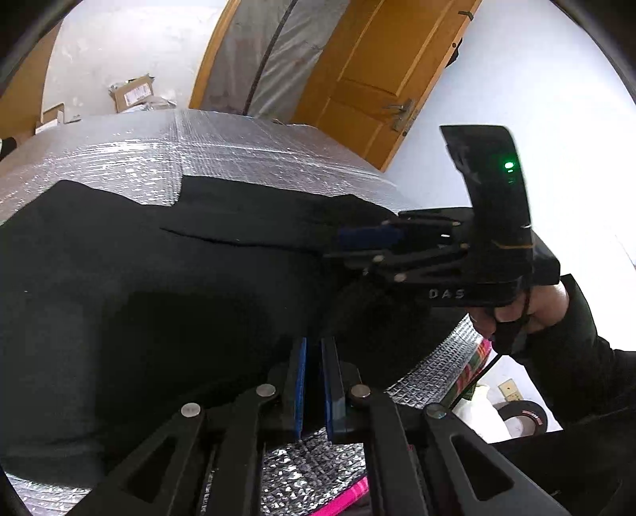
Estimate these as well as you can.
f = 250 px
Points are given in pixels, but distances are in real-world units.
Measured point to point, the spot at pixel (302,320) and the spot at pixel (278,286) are 0.027m apart.
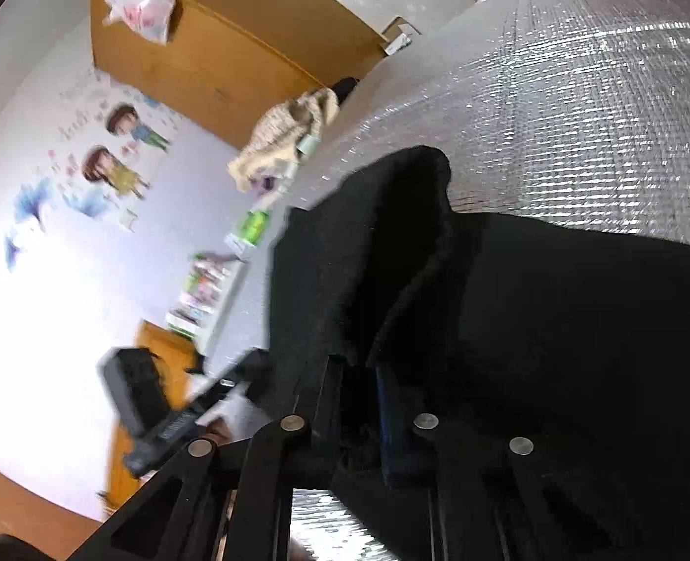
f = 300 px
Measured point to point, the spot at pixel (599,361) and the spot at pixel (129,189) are 1.805m apart.
